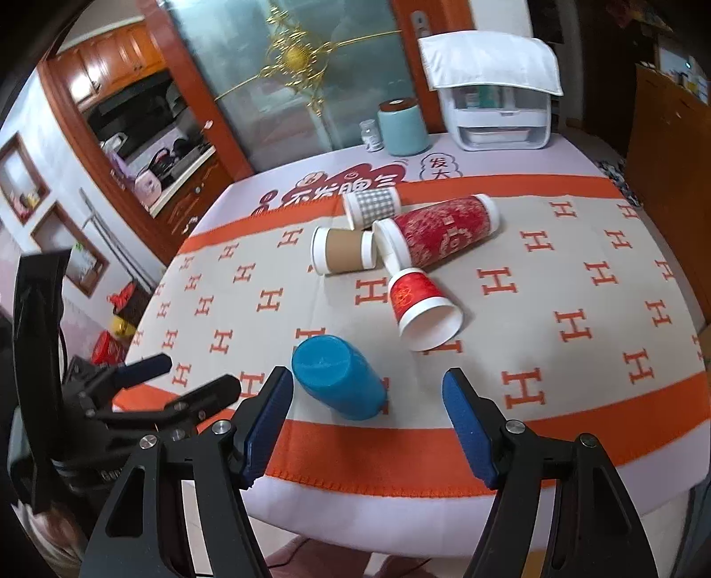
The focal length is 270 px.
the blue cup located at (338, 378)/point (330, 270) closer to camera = The blue cup located at (338, 378).
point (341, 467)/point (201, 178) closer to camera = Point (341, 467).
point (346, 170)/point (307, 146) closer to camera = Point (346, 170).
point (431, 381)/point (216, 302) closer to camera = Point (431, 381).
